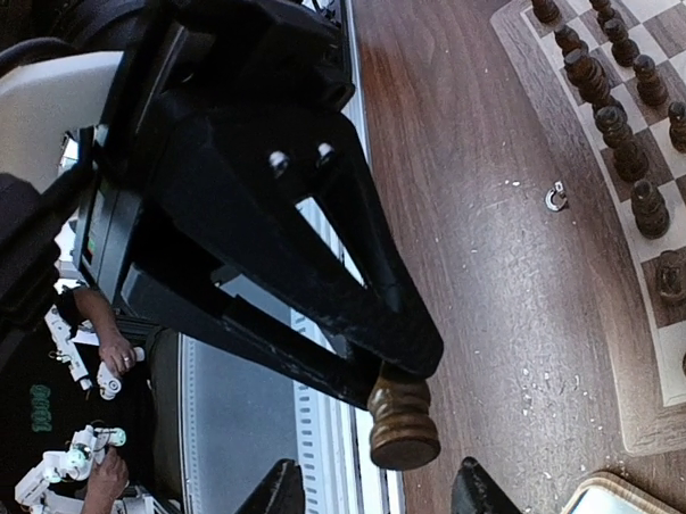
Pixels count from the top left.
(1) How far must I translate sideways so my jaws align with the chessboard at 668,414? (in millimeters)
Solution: 124 right
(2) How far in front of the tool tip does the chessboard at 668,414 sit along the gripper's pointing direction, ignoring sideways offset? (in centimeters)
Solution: 2.5
